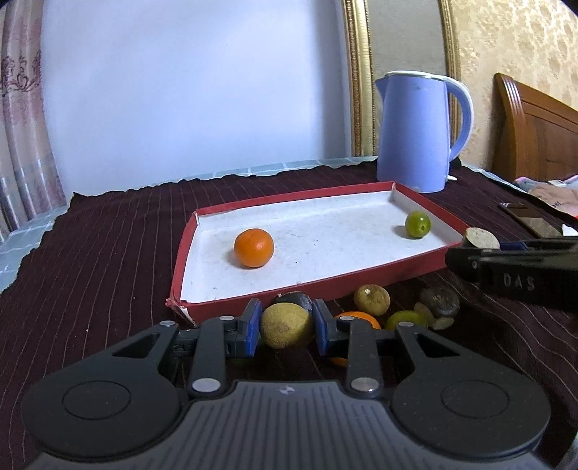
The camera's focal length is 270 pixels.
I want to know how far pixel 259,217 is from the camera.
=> 0.375 m
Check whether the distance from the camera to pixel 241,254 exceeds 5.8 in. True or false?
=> true
